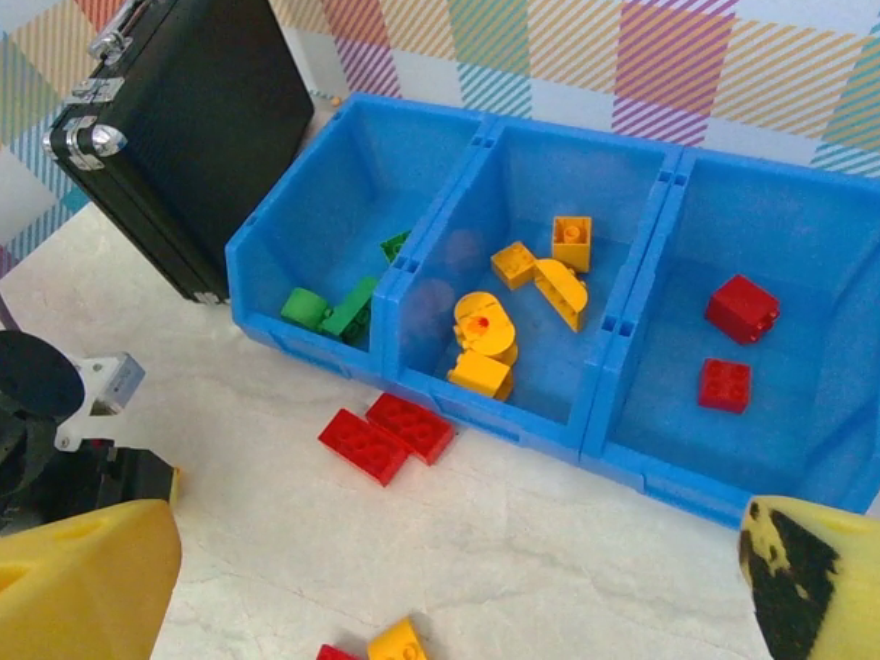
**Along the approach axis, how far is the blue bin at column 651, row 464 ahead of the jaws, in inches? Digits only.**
8.3

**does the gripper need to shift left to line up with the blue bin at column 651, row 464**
No.

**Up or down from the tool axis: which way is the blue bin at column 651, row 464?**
down

